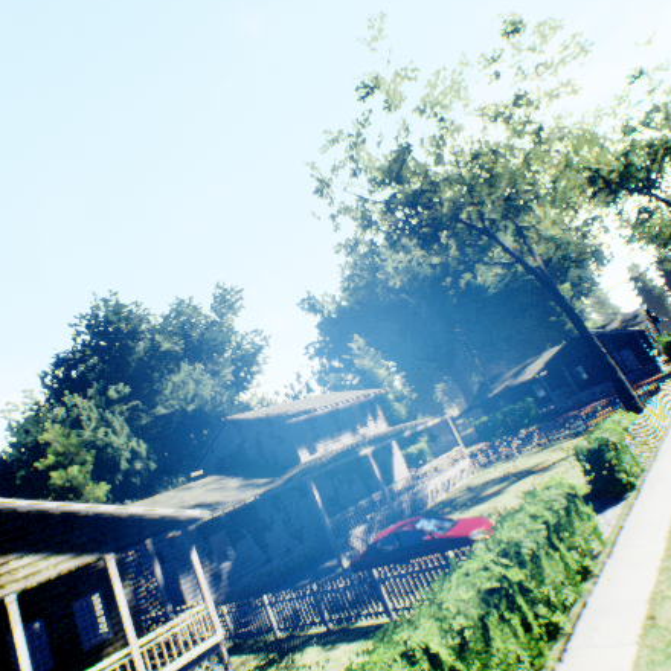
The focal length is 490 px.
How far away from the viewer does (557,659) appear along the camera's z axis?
26.5 feet

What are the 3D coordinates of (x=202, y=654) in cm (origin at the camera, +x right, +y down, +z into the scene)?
(-392, 931, 1405)

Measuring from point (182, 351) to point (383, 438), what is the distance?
27.0m

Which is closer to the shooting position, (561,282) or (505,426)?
(505,426)

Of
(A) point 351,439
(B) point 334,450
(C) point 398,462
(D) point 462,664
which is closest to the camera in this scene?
(D) point 462,664

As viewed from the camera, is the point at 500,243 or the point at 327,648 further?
the point at 500,243

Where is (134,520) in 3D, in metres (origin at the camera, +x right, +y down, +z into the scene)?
(-6.06, 5.58, 14.34)

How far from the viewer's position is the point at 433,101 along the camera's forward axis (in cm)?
2479

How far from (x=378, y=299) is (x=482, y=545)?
2741 inches

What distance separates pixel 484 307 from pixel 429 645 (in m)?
74.7

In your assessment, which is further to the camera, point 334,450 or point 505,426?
point 505,426

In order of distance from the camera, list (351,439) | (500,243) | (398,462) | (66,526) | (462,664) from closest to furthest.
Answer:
(462,664) < (66,526) < (500,243) < (351,439) < (398,462)

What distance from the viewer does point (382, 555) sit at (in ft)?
52.5

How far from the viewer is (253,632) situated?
16.7m

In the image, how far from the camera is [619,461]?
15588 mm

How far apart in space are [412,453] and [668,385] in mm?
33086

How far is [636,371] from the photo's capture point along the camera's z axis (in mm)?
49843

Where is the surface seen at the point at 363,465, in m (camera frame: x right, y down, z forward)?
(1.85, 9.13, 34.34)

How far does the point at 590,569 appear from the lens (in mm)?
11022

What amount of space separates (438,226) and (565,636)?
2369cm

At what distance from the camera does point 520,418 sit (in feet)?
163

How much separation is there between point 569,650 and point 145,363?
2002 inches

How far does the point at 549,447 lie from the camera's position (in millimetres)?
31726
